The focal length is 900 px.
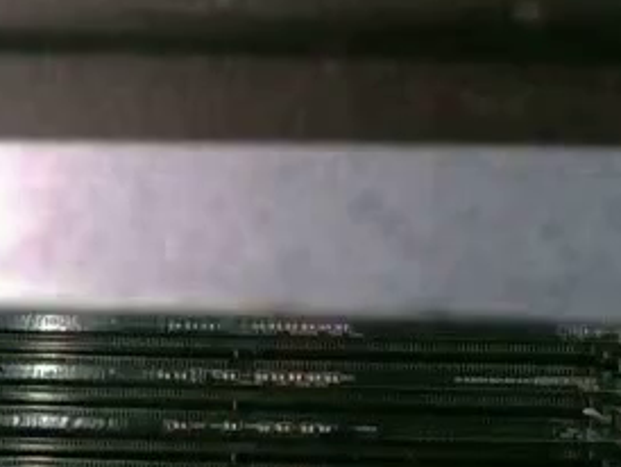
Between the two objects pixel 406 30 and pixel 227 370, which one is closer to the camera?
pixel 406 30

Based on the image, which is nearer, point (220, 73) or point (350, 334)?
point (220, 73)

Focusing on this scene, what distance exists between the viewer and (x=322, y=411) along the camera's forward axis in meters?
0.180

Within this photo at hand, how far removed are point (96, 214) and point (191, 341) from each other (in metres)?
0.151

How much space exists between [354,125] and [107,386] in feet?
0.526

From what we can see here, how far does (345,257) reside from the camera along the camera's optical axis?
34 millimetres

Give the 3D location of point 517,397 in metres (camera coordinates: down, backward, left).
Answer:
(0.033, -0.177, -0.041)

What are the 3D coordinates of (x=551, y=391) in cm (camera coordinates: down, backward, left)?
(3.1, -17.6, -4.8)

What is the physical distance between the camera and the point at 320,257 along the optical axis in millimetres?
34

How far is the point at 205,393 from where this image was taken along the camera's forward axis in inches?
7.19

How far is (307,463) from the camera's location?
0.180m

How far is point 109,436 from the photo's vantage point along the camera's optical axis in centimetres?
18.4

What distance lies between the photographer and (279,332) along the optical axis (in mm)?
182

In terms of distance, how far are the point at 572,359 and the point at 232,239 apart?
0.154 meters

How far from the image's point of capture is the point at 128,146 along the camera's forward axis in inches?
1.34

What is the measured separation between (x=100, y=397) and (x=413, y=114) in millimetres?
162

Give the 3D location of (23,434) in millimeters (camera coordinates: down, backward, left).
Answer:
(40, -185, 57)

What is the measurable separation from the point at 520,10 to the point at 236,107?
1.1cm

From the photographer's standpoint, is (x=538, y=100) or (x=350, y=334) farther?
(x=350, y=334)

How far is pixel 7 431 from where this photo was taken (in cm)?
18.5

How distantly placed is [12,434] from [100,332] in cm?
2.7
